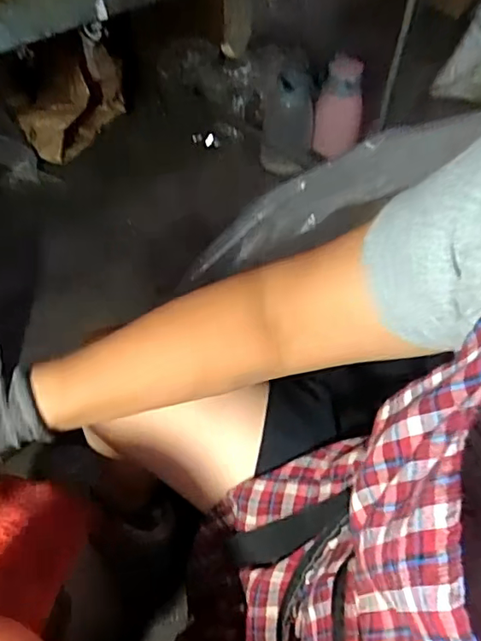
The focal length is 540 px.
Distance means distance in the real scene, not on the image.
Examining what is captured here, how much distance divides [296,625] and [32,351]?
3.336ft

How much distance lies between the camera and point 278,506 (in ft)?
1.505

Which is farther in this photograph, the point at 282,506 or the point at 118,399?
the point at 282,506

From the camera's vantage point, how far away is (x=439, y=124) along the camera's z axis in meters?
0.657

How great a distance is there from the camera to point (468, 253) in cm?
26.6

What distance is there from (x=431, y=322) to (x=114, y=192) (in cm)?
141.2

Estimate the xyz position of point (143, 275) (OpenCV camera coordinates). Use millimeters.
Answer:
(-235, -108, 1313)

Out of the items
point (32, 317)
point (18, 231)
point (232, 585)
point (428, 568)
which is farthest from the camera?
point (18, 231)

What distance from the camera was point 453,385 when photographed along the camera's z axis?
261 mm

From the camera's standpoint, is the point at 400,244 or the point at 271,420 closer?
the point at 400,244

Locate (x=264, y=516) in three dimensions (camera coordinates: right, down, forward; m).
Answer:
(0.021, 0.170, 0.461)

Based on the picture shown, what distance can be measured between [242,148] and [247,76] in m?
0.219

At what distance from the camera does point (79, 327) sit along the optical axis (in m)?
1.297

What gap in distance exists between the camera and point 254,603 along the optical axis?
435 millimetres

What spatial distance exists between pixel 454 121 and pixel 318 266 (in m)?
0.383

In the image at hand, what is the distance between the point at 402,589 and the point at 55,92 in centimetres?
156.9

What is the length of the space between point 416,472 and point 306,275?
0.168 m

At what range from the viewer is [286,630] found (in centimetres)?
40.9

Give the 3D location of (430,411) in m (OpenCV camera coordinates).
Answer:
(0.095, 0.046, 0.272)

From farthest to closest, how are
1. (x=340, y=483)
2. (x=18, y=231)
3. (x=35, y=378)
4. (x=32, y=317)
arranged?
(x=18, y=231)
(x=32, y=317)
(x=340, y=483)
(x=35, y=378)

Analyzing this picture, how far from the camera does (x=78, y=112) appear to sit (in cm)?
148.9

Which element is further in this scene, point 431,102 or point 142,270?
point 431,102

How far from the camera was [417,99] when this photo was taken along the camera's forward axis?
1818 millimetres
